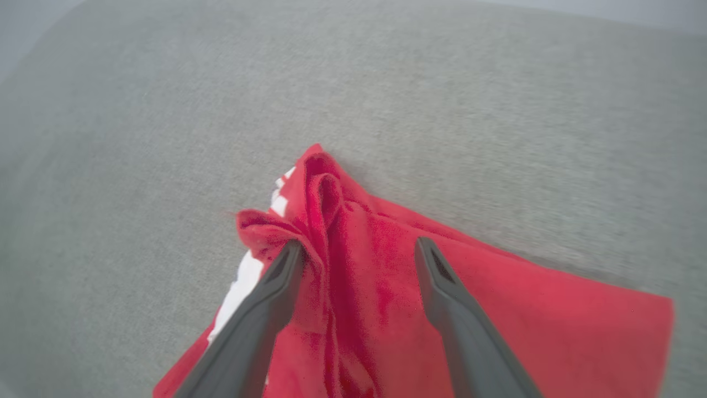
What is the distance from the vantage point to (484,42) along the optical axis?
0.229 m

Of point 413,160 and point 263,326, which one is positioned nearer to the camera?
point 263,326

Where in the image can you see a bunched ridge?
(323, 192)

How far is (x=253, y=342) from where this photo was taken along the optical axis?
0.212ft

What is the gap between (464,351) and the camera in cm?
6.4

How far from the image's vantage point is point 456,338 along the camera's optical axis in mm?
68

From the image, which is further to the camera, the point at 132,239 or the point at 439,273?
the point at 132,239

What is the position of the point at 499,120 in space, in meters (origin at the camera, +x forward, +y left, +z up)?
(0.192, -0.105, 0.055)

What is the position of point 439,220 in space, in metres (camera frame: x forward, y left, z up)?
(0.169, -0.055, -0.015)

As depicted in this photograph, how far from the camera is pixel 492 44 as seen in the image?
227 mm

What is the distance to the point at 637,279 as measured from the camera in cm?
14.0

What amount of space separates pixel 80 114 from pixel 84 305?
0.224 m

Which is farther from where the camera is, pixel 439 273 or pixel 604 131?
pixel 604 131

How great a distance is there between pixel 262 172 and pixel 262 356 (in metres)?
0.159

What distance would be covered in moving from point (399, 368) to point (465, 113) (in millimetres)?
172

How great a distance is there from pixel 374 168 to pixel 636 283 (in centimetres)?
16.3

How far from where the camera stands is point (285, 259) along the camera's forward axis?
9.4cm

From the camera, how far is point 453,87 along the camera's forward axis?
8.31 inches
